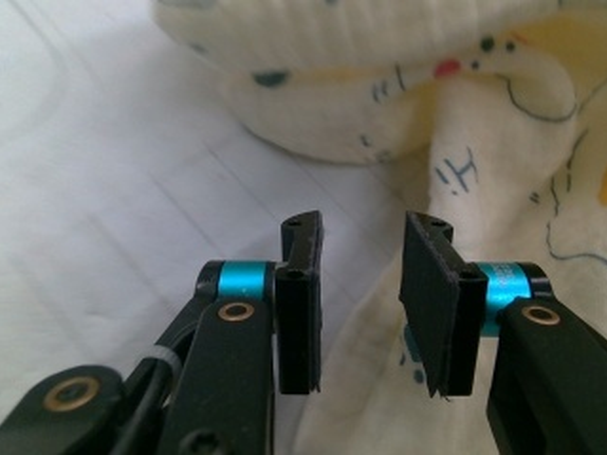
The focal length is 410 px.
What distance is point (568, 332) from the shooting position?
64mm

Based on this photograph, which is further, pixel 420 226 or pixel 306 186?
pixel 306 186

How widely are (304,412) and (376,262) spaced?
1.89 inches

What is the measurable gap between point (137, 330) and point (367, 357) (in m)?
0.056

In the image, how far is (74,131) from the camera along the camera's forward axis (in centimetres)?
12.2

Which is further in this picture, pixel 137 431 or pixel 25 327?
pixel 25 327

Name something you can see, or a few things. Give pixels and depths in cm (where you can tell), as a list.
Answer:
- white mat (63, 171): 11.6 cm
- cream printed cloth (585, 171)

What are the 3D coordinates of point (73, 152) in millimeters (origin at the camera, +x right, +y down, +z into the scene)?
(-65, -21, 119)

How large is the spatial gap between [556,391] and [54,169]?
0.410 ft

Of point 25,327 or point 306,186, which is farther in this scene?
point 306,186

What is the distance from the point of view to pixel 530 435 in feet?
0.209

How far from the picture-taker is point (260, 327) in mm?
67

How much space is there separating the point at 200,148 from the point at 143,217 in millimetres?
28

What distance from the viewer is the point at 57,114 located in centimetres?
12.3

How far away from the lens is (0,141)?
115mm

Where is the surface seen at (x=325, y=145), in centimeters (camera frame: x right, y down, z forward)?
(0.7, -2.5, 12.6)

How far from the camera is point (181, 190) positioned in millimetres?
121

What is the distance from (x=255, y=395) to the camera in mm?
54
